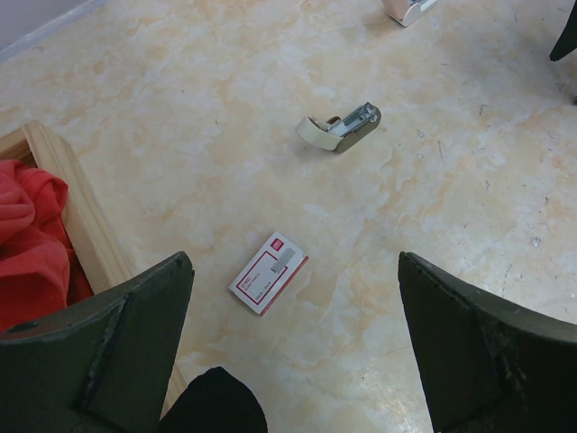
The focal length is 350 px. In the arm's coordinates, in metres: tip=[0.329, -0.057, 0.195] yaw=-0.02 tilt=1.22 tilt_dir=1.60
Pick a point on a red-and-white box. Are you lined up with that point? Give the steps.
Red-and-white box: at (277, 262)
Spot straight below the gripper: (323, 306)
Error right in the image: about -0.040 m
Error up in the image: about 0.038 m
Image right, in the arm's axes = (cos(yaw), sin(yaw)) = (cos(-0.02), sin(-0.02)) = (1.000, -0.020)
Image up, in the arm's axes = (-sin(yaw), cos(yaw)) = (0.020, 1.000)
Move = error right * image right + error up * image up = -0.040 * (1.000, -0.020) + 0.038 * (0.020, 1.000) = (-0.039, 0.039) m
Target = tip + move = (0.329, -0.057) + (-0.039, 0.039) = (0.290, -0.018) m
Length of the move = sqrt((-0.039)^2 + 0.039^2) = 0.055 m
Lined up (within 0.02 m)? 0.055 >= 0.02, so no
